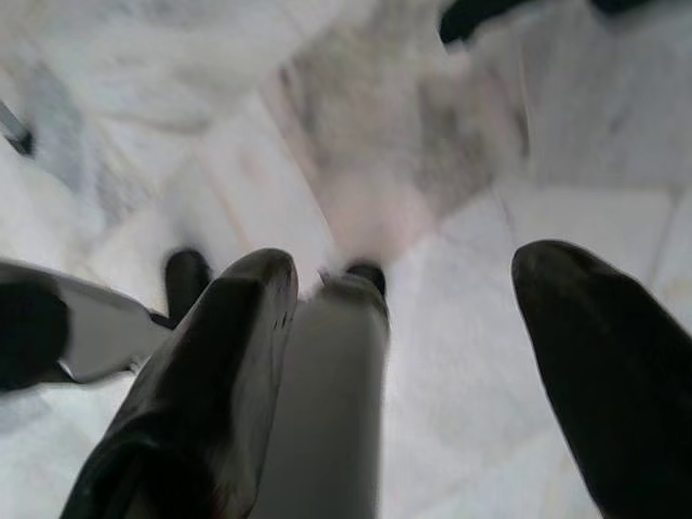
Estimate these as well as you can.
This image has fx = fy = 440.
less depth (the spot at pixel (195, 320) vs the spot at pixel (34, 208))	The spot at pixel (195, 320)
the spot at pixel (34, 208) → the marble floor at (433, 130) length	56.8 cm
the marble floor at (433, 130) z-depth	57.7 cm
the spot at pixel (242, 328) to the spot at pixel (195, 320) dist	0.8 cm
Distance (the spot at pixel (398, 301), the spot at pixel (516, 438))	25.2 cm
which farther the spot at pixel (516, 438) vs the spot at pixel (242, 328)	The spot at pixel (516, 438)
